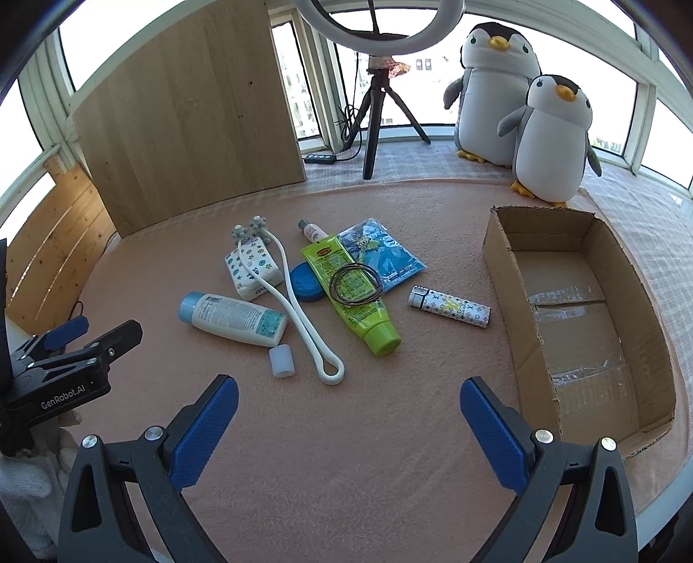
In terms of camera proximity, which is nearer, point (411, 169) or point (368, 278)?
point (368, 278)

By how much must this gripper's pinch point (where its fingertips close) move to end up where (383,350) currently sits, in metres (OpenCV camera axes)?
(0.030, 0.007, 0.098)

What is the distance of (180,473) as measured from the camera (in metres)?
0.055

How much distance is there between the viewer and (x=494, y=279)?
24.8cm

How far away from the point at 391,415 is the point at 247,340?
0.503ft

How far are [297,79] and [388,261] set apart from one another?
17.48 inches

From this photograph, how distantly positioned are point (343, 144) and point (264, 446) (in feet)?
1.734

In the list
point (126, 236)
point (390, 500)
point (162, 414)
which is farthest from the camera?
point (126, 236)

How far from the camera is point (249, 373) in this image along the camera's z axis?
0.249 metres

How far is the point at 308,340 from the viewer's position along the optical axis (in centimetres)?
23.8

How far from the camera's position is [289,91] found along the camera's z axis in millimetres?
426

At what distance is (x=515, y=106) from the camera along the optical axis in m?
0.283

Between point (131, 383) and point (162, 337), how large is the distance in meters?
0.084

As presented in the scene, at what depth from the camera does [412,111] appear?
0.453m

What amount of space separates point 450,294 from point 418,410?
12.2 centimetres

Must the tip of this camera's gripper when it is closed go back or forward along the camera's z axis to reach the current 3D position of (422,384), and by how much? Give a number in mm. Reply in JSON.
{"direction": "forward", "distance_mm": 87}

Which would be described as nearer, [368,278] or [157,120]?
[368,278]

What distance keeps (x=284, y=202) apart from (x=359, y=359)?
295 mm

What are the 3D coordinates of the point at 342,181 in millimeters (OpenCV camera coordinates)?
(-9, -201, 420)

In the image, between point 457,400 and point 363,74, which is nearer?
point 457,400

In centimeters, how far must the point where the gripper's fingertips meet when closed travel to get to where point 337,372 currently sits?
11.1

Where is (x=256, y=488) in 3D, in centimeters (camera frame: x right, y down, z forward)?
(-8.0, 16.5, 18.2)

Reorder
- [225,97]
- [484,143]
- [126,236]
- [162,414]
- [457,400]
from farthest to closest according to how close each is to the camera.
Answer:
[126,236] > [484,143] > [225,97] > [162,414] > [457,400]

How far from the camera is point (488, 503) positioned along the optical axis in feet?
0.474

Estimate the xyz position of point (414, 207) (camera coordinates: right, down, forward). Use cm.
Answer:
(9.3, -12.9, 34.9)

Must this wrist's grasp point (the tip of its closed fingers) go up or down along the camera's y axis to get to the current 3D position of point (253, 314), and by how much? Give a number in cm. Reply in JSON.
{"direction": "up", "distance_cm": 2.3}

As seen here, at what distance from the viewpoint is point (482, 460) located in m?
0.168
